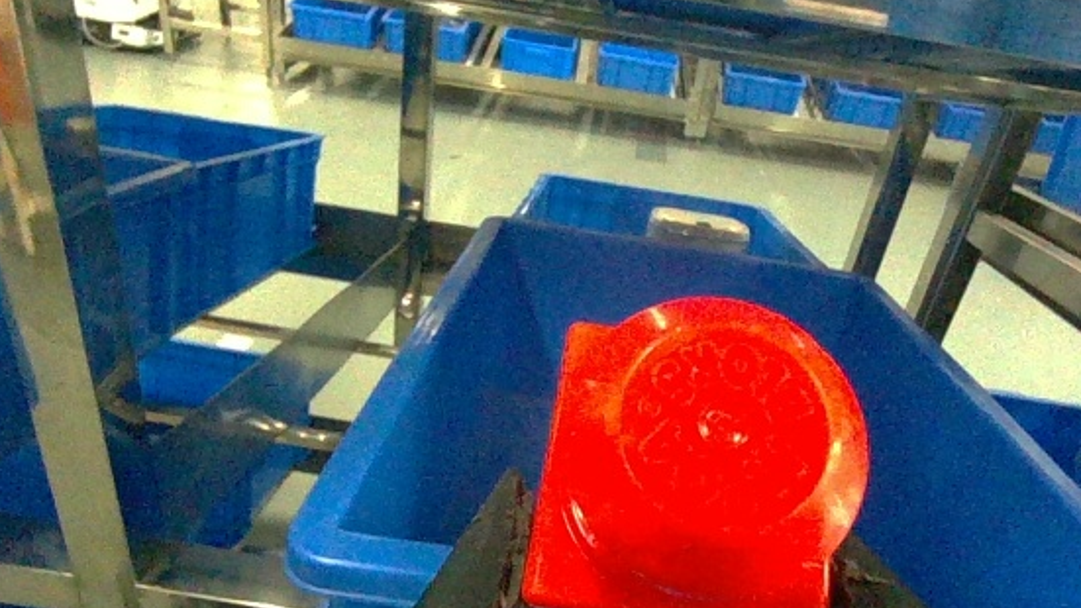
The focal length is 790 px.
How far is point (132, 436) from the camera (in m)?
0.448
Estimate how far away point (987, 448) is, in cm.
45.9
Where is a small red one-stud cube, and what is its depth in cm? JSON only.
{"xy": [715, 461], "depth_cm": 7.4}
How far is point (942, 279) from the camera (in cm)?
108.6
